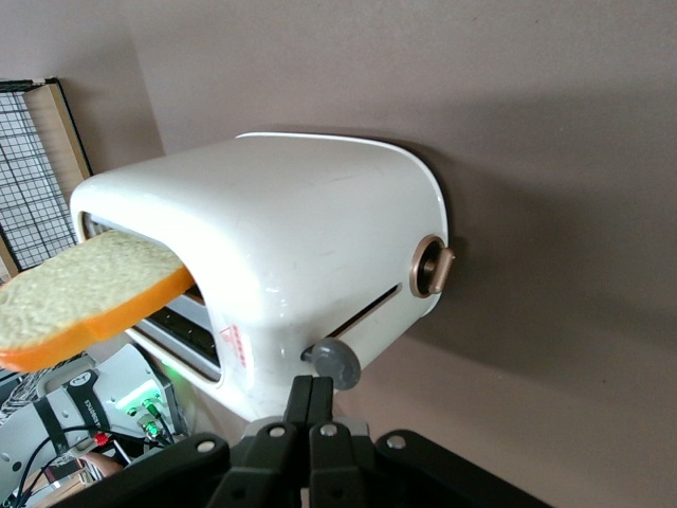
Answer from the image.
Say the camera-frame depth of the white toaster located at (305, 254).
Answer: Approximately 7.1 in.
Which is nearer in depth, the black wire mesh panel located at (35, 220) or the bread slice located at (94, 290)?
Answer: The bread slice is nearer.
